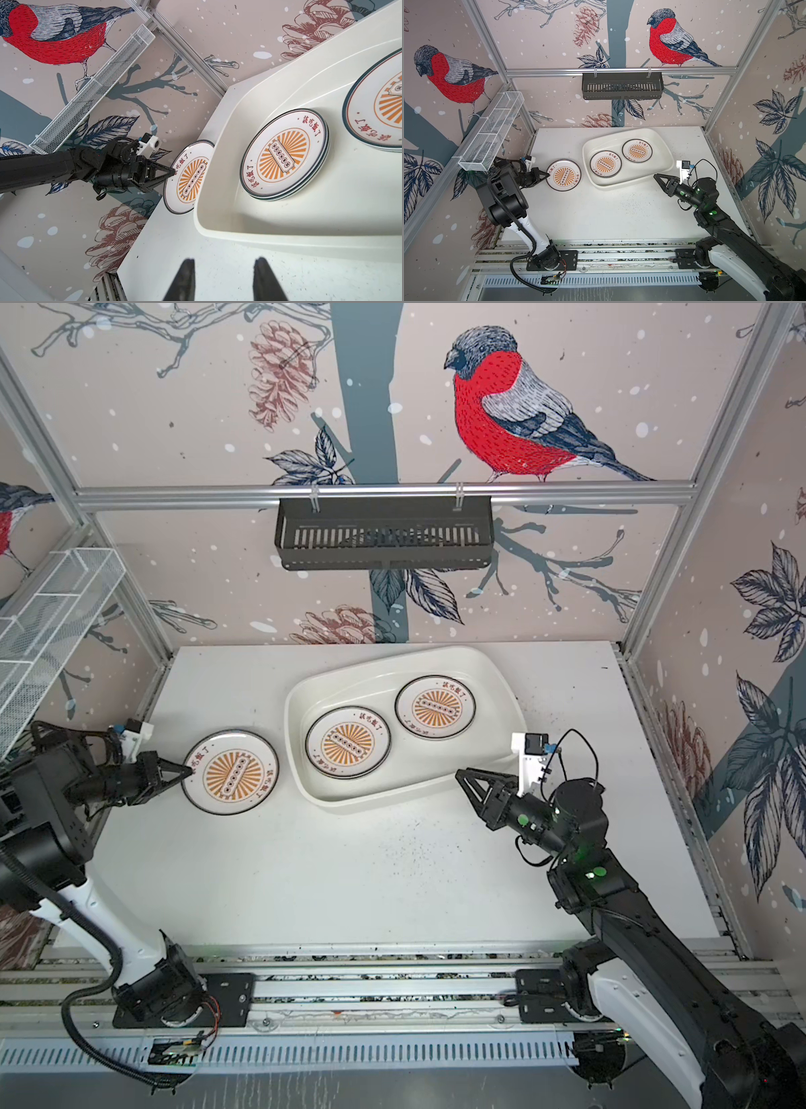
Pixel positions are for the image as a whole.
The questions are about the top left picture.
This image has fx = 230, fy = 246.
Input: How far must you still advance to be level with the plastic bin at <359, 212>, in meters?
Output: 0.150 m
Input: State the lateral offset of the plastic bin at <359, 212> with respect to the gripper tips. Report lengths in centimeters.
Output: 16.8 cm right
